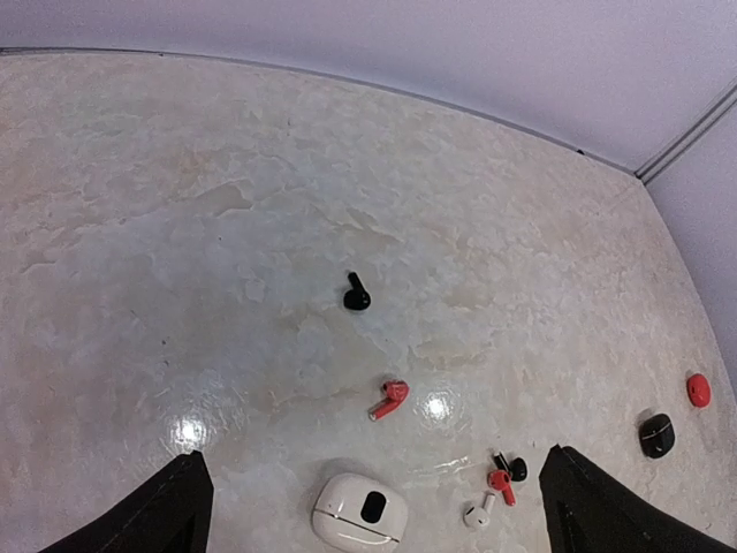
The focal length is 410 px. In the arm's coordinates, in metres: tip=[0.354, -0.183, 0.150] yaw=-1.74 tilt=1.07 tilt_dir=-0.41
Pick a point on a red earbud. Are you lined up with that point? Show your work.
Red earbud: at (395, 388)
Where the gripper would land, going straight down: (275, 492)
Error right in the image ≈ 0.073 m
Error up in the image ≈ 0.068 m
Image right, in the arm's axes = (cos(yaw), sin(yaw)) = (cos(-1.74), sin(-1.74)) = (-0.168, -0.986)
Image up, in the arm's axes = (-sin(yaw), cos(yaw)) = (0.986, -0.168)
Move = error right · image right + error up · image up = 0.073 · (-0.168, -0.986) + 0.068 · (0.986, -0.168) = (0.055, -0.083) m
Target = tip + move = (0.354, -0.183) + (0.055, -0.083) = (0.409, -0.266) m
Length of the move = √(0.055² + (-0.083)²) = 0.100 m
Lined up (within 0.02 m)? 0.100 ≥ 0.02, so no
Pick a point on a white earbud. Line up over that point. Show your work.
White earbud: at (477, 517)
Where the gripper would land, going straight down: (275, 492)
Error right in the image ≈ 0.134 m
Error up in the image ≈ -0.021 m
Image right, in the arm's axes = (cos(yaw), sin(yaw)) = (cos(-1.74), sin(-1.74)) = (-0.168, -0.986)
Image up, in the arm's axes = (-sin(yaw), cos(yaw)) = (0.986, -0.168)
Move = error right · image right + error up · image up = 0.134 · (-0.168, -0.986) + (-0.021) · (0.986, -0.168) = (-0.043, -0.129) m
Target = tip + move = (0.354, -0.183) + (-0.043, -0.129) = (0.311, -0.312) m
Length of the move = √((-0.043)² + (-0.129)²) = 0.136 m
Already lined up (within 0.02 m)? 0.136 ≥ 0.02, so no
